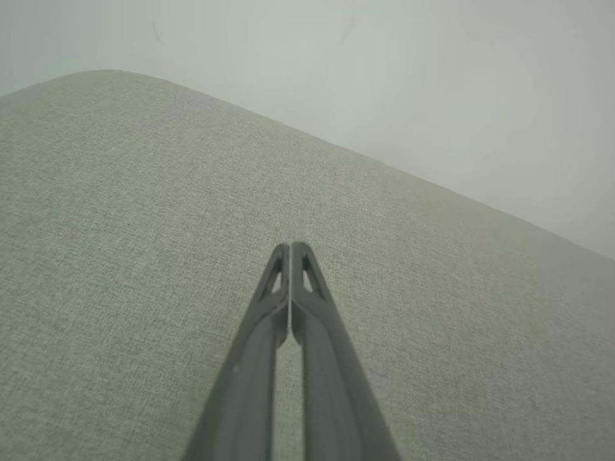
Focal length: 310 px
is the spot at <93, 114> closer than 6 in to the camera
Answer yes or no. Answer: No
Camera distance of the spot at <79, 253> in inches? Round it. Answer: About 7 in
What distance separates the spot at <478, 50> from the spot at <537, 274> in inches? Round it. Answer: About 15 in
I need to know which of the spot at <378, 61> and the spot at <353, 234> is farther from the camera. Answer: The spot at <378, 61>
